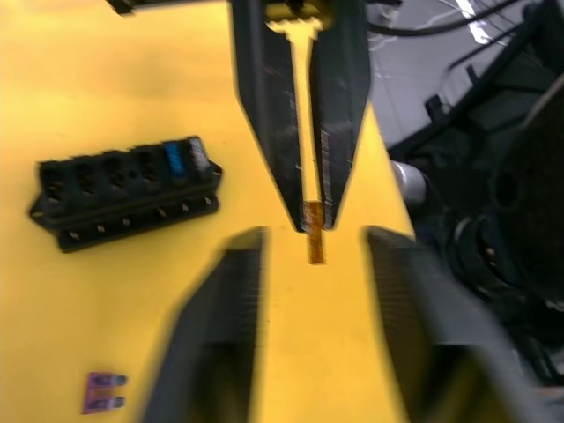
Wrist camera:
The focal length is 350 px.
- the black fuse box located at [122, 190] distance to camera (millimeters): 183
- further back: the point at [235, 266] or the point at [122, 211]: point at [122, 211]
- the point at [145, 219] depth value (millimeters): 198
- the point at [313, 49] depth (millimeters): 90
